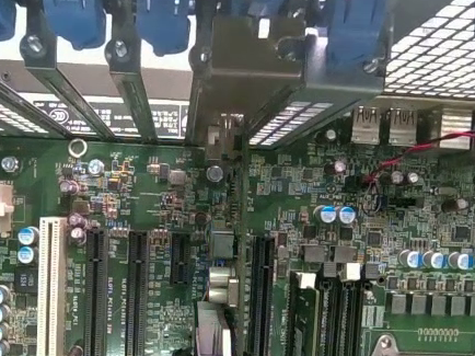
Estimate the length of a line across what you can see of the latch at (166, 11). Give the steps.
True size: about 1.1 cm
Edge pixels: (137, 11), (188, 11)
Size in pixels = 188 - 137 = 51 px
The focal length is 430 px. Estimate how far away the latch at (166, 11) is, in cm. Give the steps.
Depth = focal length * true size / size in pixels = 430 * 1.1 / 51 = 9.3 cm
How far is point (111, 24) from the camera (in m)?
0.099
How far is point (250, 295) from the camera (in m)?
0.215
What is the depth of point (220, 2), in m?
0.096
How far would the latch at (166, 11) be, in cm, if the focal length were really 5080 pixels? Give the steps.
Depth = focal length * true size / size in pixels = 5080 * 1.1 / 51 = 109.6 cm
